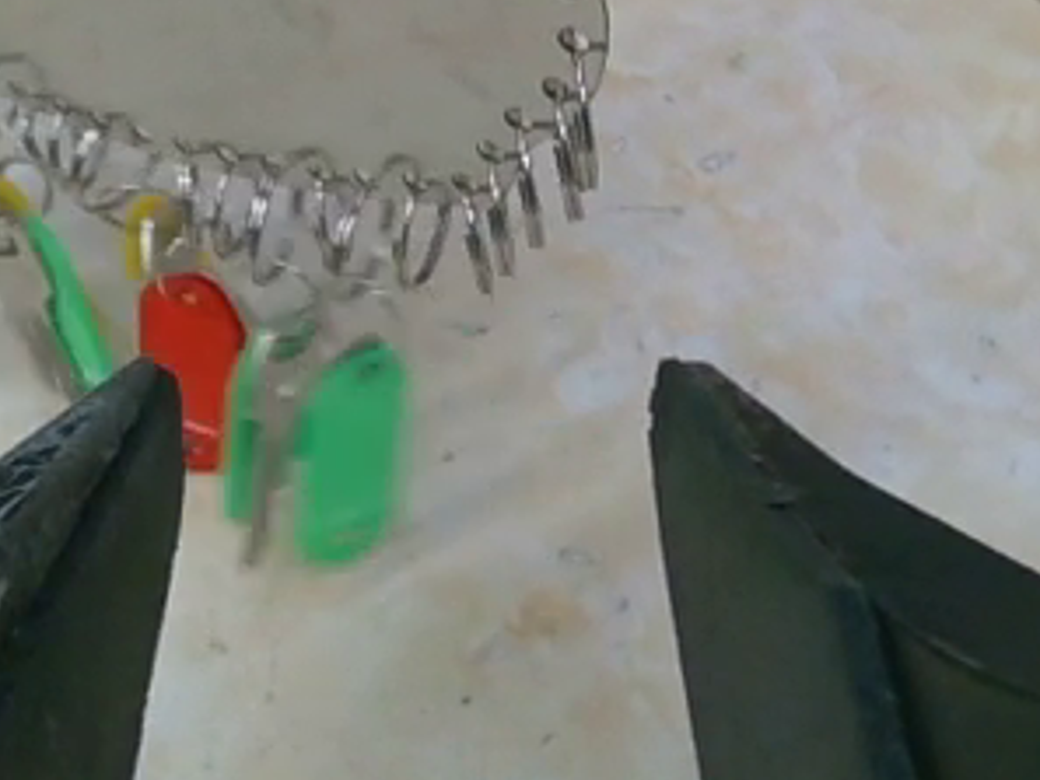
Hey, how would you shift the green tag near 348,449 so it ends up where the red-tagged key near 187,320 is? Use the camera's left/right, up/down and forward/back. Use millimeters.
30 millimetres to the left; 25 millimetres up; 1 millimetre back
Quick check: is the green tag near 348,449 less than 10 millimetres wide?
No
